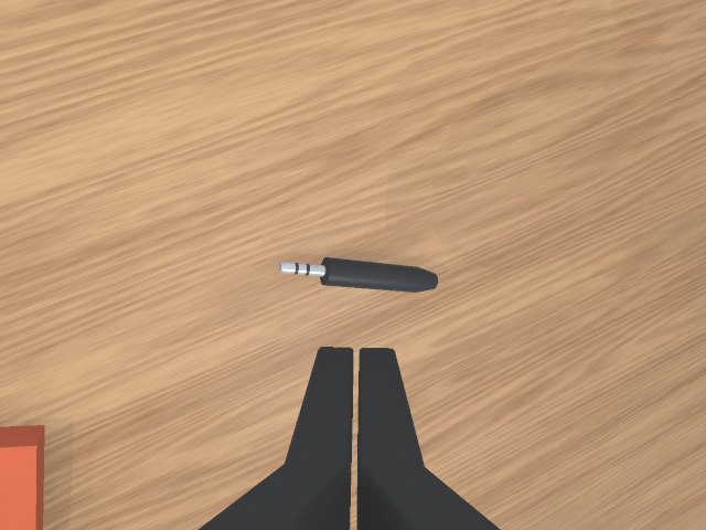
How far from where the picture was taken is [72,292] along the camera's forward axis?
4.67 inches

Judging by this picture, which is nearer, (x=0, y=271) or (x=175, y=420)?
(x=0, y=271)

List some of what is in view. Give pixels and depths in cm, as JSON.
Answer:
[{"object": "plug", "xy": [365, 275], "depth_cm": 13.8}]

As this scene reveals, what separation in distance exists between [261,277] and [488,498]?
169 mm

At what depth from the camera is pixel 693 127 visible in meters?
0.17

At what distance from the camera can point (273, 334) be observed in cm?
14.4

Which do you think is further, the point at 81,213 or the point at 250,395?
the point at 250,395

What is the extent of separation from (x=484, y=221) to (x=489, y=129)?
0.102 ft

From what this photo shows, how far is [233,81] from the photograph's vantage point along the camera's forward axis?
11.3 cm

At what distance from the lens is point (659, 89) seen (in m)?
0.16

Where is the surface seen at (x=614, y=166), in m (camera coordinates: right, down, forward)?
(0.099, -0.037, 0.167)

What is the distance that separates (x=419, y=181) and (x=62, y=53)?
98mm

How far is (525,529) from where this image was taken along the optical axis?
0.798 ft

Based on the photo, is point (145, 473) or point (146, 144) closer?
point (146, 144)

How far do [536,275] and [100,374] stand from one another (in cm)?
15.5

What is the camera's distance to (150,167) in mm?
114

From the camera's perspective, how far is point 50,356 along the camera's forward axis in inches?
4.84

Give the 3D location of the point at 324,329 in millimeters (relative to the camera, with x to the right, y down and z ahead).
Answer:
(-10, 22, 150)
